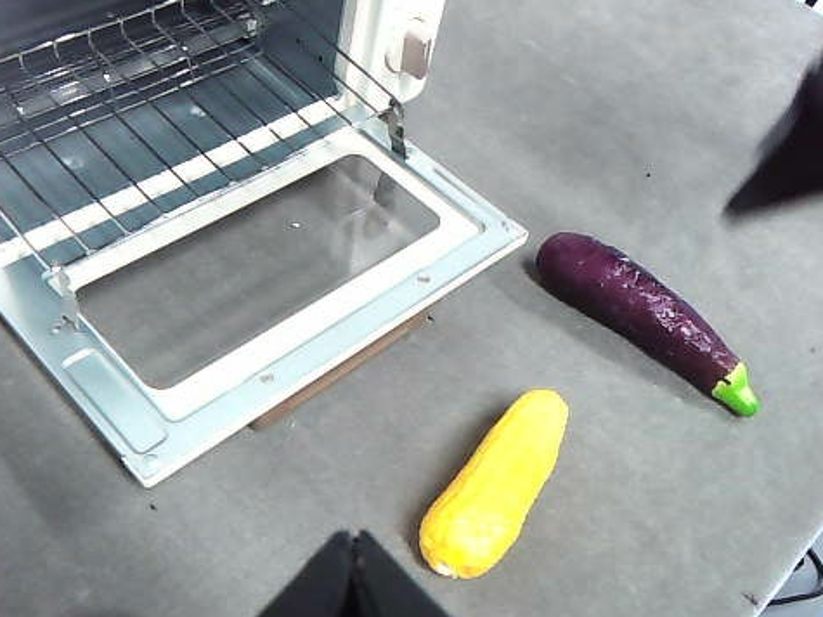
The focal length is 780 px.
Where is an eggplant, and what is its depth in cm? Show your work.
Location: (583, 269)
Edges: (544, 245), (747, 377)
Size in pixels = √((747 - 544)² + (377 - 245)²) = 242 px
Actual size ≈ 15.4 cm
Depth = focal length · actual size / size in pixels = 780 · 15.4 / 242 = 49.6 cm
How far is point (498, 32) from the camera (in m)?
0.716
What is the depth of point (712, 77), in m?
0.721
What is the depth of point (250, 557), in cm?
41.6
